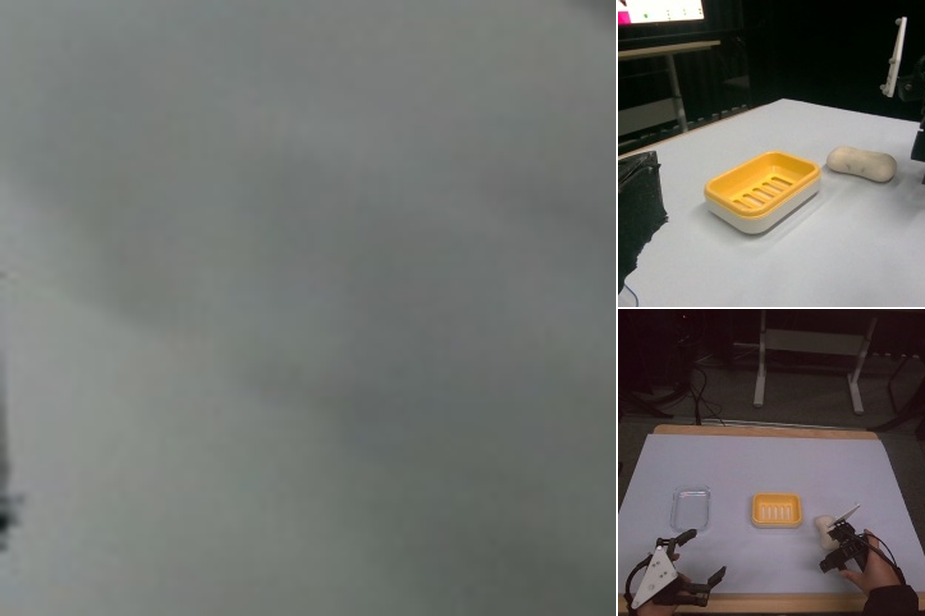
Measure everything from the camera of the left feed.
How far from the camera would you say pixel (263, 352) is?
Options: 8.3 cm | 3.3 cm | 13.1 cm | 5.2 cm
13.1 cm
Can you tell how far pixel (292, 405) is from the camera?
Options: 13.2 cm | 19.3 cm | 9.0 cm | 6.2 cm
13.2 cm
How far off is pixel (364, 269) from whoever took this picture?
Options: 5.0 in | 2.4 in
5.0 in
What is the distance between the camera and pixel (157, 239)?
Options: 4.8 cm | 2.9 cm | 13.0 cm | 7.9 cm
13.0 cm
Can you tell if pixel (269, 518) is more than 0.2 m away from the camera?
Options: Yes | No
No
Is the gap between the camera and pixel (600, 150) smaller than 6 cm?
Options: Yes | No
No
